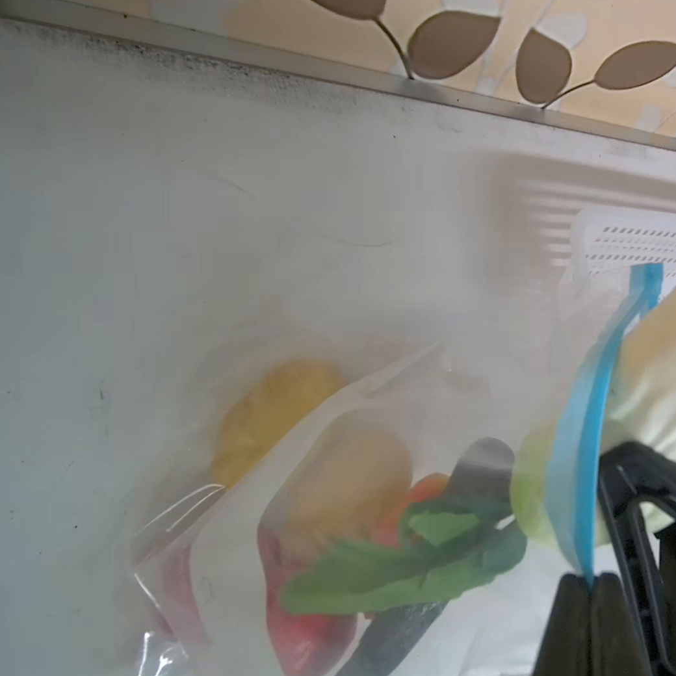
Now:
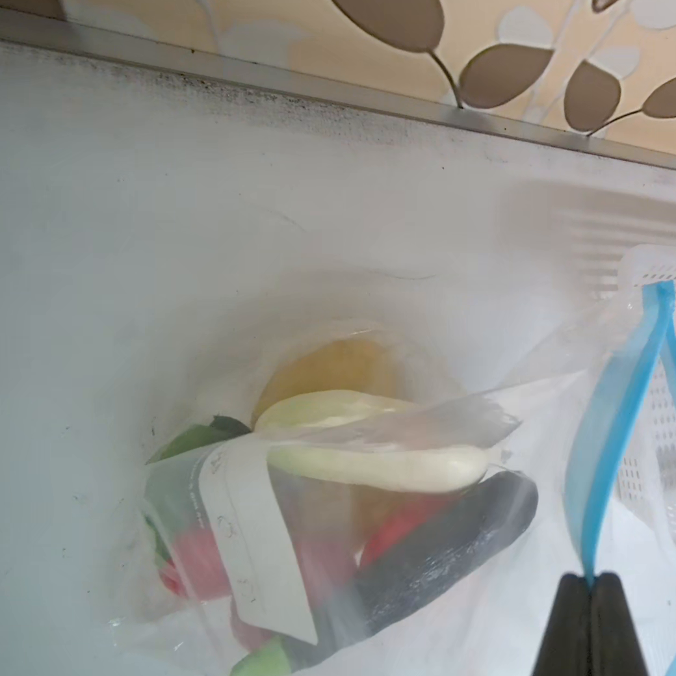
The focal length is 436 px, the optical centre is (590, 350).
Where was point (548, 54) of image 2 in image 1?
[495, 22]
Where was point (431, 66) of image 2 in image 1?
[378, 34]
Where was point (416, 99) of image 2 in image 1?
[363, 69]
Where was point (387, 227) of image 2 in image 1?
[338, 194]
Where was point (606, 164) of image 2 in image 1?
[561, 135]
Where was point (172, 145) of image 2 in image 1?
[107, 110]
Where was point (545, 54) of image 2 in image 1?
[492, 22]
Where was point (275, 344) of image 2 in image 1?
[226, 309]
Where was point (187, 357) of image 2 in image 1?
[134, 321]
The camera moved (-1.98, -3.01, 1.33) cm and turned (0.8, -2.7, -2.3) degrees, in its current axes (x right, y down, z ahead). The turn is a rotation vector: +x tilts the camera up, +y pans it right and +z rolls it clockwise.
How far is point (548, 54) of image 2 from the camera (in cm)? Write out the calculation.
Same point in image 1: (495, 22)
Lens distortion: small, but non-square pixels can throw off triangulation
Depth ≈ 41.8 cm
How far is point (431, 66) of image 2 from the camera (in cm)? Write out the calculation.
Same point in image 1: (378, 34)
Lens distortion: small, but non-square pixels can throw off triangulation
Depth ≈ 40.4 cm
